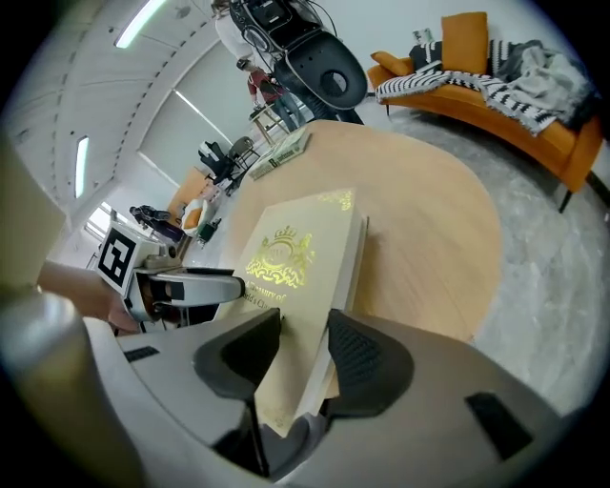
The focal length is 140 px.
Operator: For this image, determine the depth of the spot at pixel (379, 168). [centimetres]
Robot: The camera is 19.1 centimetres from the spot at pixel (379, 168).
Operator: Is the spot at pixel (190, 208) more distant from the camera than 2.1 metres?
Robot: yep
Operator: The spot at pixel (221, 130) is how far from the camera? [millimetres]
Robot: Looks like 2250 millimetres.
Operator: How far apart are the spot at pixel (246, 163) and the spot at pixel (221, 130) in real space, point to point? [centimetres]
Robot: Best guess: 90.0 centimetres.
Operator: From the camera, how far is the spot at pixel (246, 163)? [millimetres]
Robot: Maybe 2699 millimetres.
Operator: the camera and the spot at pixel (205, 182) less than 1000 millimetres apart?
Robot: nope
